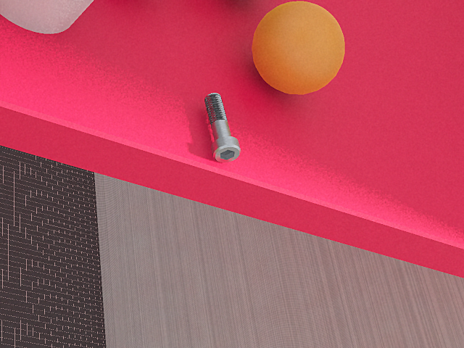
Operator: How far back from the lens is the bolt at (221, 130)? (in centimeters) Tell me briefly.
Robot: Somewhere near 52.8cm.
Operator: Guess how far the ball at (298, 47) is from the lens. (in centimeters) Tell me briefly.
Robot: Approximately 56.6cm.
Operator: Which is at a greater distance from the camera, the point at (282, 0) or the point at (302, 78)? Answer in a sentence.
Robot: My answer is the point at (282, 0).
Operator: Distance of the point at (298, 93) from the lens? (in centimeters) Tell me briefly.
Robot: Roughly 58.9cm from the viewpoint.
Operator: Report the point-to-point distance between the bolt at (221, 130) and the point at (298, 93). (in centimeters) Tell me briefly.
Robot: 8.1cm or so.
Operator: Order the point at (137, 104) and the point at (264, 6) by distance to the camera: which is closest? Tell me briefly.
Robot: The point at (137, 104).
Operator: What depth does the camera see the point at (207, 98) at? (in centimeters) Answer in a sentence.
Robot: The depth is 54.4cm.
